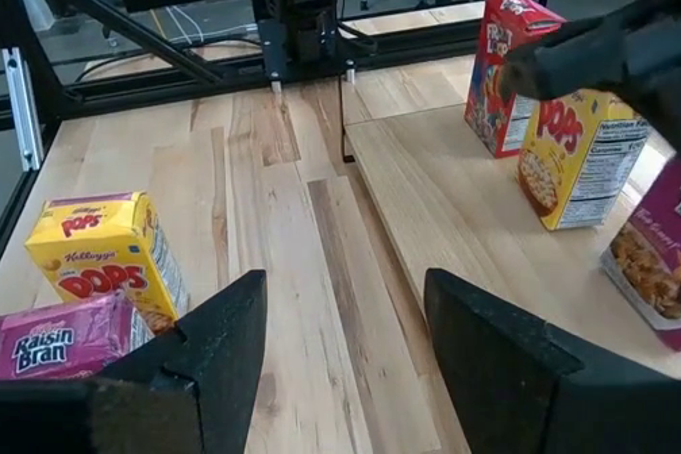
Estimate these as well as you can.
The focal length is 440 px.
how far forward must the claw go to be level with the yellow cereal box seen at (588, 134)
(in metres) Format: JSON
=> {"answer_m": 0.183}
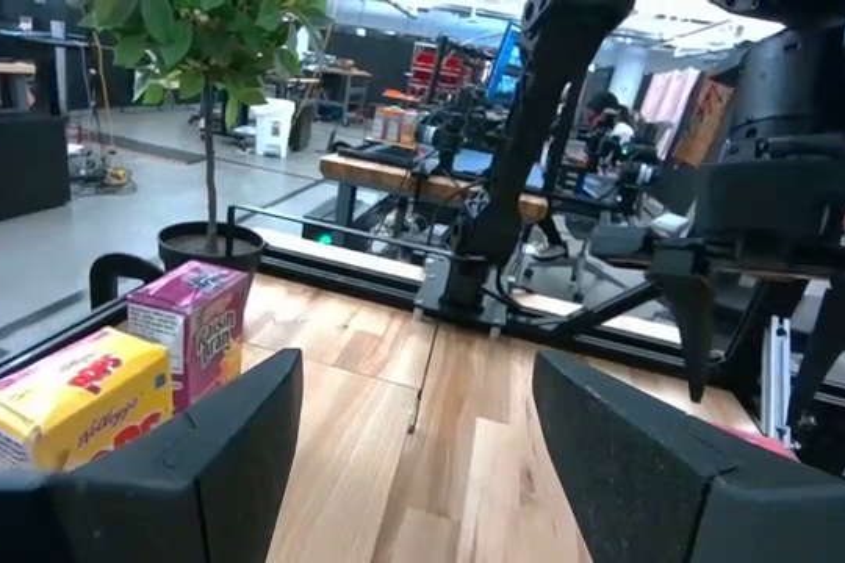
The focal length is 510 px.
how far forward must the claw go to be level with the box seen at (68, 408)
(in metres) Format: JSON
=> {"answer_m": 0.073}
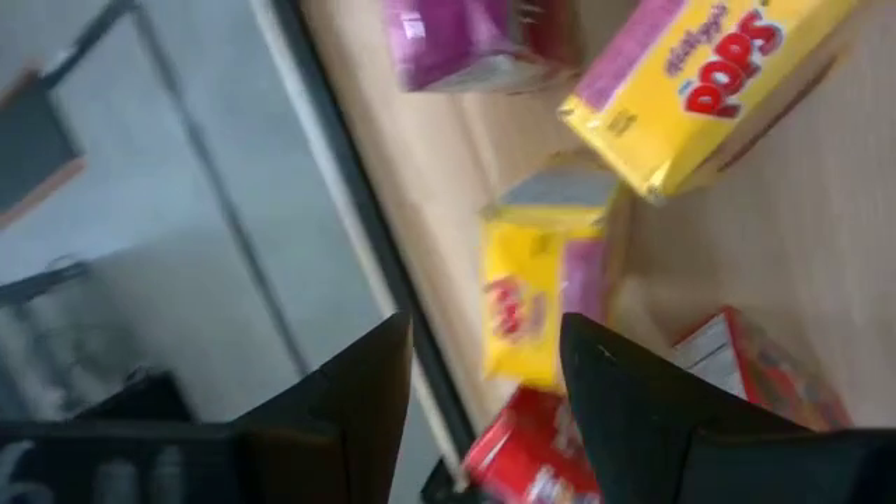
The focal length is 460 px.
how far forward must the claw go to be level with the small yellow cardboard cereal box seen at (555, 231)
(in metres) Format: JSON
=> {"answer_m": 0.035}
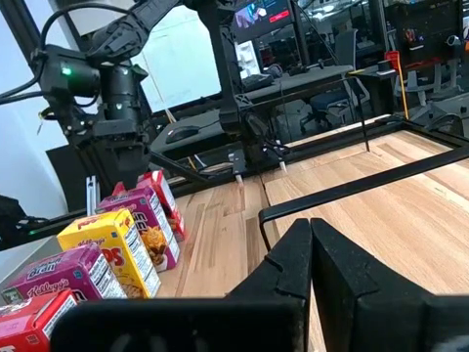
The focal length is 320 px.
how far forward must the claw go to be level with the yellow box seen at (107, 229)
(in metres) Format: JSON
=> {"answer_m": 0.222}
